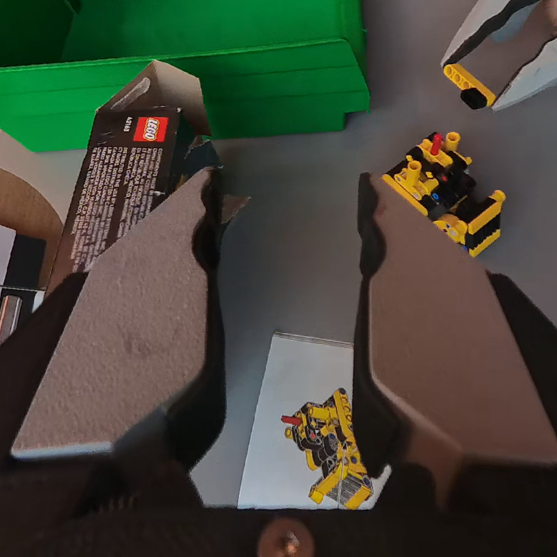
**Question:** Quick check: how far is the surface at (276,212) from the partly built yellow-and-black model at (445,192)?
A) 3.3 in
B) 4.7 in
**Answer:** B) 4.7 in

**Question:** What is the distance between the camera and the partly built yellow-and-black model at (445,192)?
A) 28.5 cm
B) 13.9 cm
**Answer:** A) 28.5 cm

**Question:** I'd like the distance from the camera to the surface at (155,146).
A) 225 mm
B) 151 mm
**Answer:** A) 225 mm

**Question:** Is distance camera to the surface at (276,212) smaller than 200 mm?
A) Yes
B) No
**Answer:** B) No

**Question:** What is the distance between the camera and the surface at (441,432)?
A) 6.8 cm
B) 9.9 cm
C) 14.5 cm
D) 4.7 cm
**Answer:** A) 6.8 cm

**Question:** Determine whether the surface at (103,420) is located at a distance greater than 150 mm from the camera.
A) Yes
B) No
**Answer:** B) No

